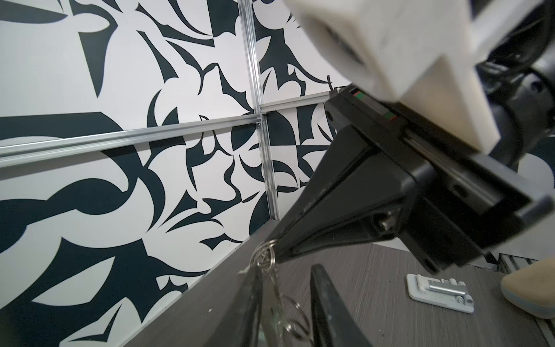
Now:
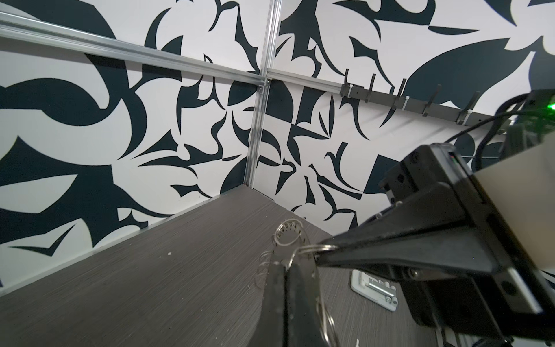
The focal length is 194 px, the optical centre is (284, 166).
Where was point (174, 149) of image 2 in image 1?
[195, 206]
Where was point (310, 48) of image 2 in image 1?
[290, 72]
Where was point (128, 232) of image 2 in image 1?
[171, 299]
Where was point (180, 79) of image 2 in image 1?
[184, 143]
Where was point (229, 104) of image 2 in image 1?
[234, 149]
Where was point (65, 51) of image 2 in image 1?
[86, 155]
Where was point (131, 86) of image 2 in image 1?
[144, 164]
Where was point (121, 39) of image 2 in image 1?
[127, 128]
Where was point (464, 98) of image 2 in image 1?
hidden
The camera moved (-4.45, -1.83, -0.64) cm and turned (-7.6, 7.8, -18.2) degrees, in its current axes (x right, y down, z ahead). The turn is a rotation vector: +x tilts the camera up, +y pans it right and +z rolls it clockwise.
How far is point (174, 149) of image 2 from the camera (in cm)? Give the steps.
Match in image 1: (195, 206)
Lens distortion: small
With the camera's turn undone = (195, 206) rotated by (7.6, -7.8, 18.2) degrees = (157, 146)
Disparity in x = 157 - 174 = -17 px
Pixels from centre = 157 - 284 = -127 px
Depth = (focal length * move right - pixels from centre * move ahead) / disparity = (194 * (-4.45) - (-127) * (-0.64)) / (-17) = (-863.3 - 81.28) / (-17) = -944.58 / (-17) = 55.6 cm
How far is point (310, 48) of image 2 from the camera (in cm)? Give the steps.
Match in image 1: (290, 72)
Lens distortion: small, but non-square pixels can throw off triangulation
Depth: about 65.4 cm
